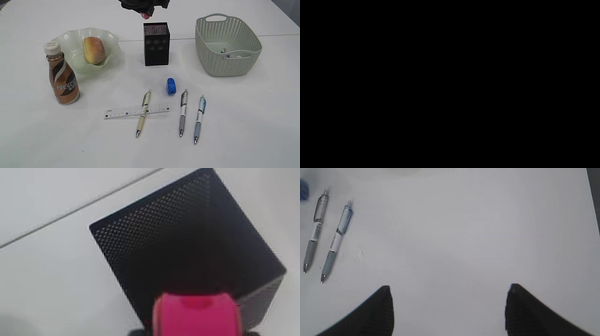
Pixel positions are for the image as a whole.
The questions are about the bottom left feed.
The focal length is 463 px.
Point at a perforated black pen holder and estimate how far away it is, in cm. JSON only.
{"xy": [192, 242], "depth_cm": 23.1}
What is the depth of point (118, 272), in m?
0.22
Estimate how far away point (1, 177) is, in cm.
36.7
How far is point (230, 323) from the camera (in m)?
0.10
